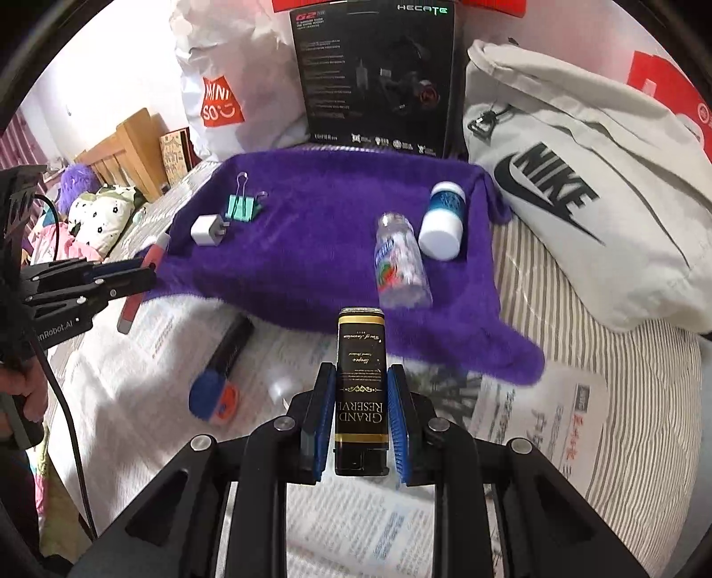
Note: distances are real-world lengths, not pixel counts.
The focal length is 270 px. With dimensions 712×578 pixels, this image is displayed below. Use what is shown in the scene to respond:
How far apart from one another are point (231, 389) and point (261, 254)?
13.2 centimetres

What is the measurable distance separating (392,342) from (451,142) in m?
0.289

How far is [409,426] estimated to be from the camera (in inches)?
3.04

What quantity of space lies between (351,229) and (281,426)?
0.696 feet

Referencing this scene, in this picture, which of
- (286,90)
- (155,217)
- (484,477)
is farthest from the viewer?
(155,217)

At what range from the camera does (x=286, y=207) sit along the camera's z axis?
0.284 meters

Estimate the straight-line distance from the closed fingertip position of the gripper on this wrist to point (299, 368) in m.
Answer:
0.079

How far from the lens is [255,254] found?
248 millimetres

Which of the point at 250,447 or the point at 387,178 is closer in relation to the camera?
the point at 250,447

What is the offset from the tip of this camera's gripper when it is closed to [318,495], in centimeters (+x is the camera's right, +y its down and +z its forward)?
(-2.9, 8.7, 1.3)

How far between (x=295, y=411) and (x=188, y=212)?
0.963 ft

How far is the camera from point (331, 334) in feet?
0.663

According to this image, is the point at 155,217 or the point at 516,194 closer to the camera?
the point at 516,194

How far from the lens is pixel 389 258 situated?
197 millimetres

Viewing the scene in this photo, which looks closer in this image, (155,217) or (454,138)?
(454,138)

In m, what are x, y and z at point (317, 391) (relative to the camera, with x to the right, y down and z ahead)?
(-0.016, 0.032, 0.096)

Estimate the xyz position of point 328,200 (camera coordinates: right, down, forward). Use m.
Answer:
(-0.037, -0.112, 0.285)

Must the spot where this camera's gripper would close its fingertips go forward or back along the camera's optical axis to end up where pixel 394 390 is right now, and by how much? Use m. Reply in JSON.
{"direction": "back", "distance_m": 0.029}

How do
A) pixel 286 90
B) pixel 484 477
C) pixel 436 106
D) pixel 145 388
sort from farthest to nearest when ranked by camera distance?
1. pixel 286 90
2. pixel 436 106
3. pixel 145 388
4. pixel 484 477

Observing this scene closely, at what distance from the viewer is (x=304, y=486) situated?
14.5cm

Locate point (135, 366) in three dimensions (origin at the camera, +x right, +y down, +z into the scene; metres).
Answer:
(-0.221, 0.063, 0.194)

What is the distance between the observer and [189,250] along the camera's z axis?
0.263 m

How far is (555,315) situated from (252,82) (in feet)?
1.433

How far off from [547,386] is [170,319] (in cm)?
33.6

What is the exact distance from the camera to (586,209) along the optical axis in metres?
0.160

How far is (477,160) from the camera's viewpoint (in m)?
0.275

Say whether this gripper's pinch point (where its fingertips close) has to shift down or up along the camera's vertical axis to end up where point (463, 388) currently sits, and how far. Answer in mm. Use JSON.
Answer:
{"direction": "down", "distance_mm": 23}
